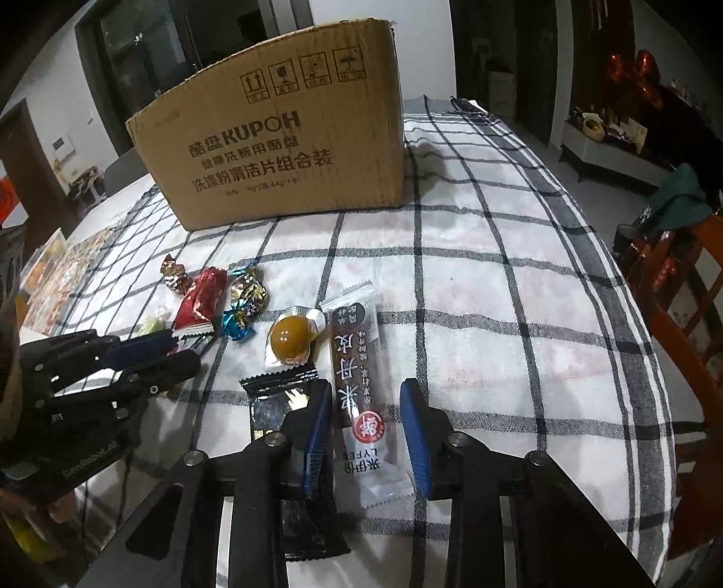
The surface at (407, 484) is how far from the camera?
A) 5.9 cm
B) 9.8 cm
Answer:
B)
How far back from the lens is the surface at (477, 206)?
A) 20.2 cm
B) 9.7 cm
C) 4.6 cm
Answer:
A)
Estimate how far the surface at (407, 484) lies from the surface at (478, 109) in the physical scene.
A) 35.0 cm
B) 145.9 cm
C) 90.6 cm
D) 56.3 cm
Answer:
D)
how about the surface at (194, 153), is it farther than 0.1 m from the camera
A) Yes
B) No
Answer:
A)
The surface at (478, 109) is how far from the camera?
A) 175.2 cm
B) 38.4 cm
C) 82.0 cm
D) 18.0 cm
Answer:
B)
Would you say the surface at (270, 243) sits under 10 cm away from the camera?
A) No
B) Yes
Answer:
A)
